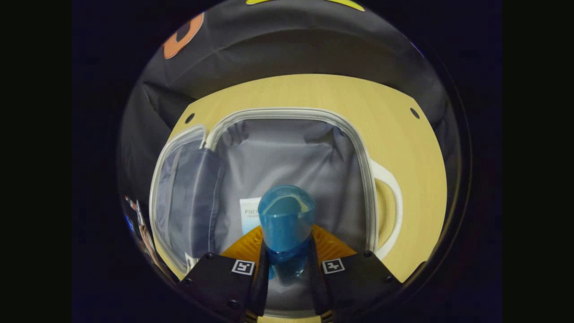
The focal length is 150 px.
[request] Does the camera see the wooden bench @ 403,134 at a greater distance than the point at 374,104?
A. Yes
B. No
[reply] B
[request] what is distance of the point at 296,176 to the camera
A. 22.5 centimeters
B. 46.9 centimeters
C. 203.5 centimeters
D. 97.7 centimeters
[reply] A
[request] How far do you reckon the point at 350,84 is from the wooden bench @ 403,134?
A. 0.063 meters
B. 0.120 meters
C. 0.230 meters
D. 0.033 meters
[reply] C
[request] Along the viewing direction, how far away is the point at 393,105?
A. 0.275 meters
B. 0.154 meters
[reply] A
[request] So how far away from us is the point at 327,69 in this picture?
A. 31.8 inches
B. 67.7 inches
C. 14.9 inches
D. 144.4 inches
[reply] C
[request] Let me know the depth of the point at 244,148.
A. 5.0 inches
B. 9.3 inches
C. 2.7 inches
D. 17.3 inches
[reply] B
